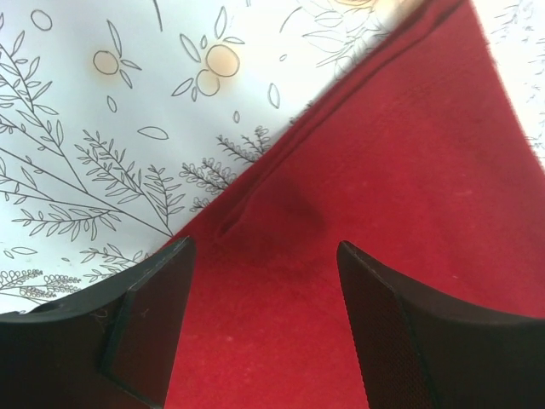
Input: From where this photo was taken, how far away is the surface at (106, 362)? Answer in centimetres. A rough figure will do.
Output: roughly 7 cm
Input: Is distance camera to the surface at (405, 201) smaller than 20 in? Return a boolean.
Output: true
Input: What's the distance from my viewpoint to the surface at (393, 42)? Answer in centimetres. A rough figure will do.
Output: roughly 14 cm
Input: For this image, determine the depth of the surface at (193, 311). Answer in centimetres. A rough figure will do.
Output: roughly 17 cm
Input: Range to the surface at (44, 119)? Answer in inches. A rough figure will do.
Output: roughly 5 in
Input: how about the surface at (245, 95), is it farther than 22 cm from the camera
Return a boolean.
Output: false
